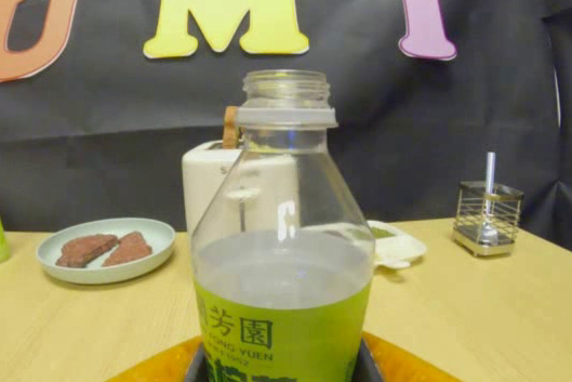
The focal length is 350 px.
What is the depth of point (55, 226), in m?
0.590
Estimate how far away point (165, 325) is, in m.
0.283
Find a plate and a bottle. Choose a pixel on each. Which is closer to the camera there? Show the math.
Plate: pixel (94, 275), depth ≈ 33.8 cm
Bottle: pixel (281, 235), depth ≈ 9.6 cm
Compare the depths: 9.6 < 33.8
Closer to the camera: bottle
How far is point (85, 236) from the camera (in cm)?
46.3
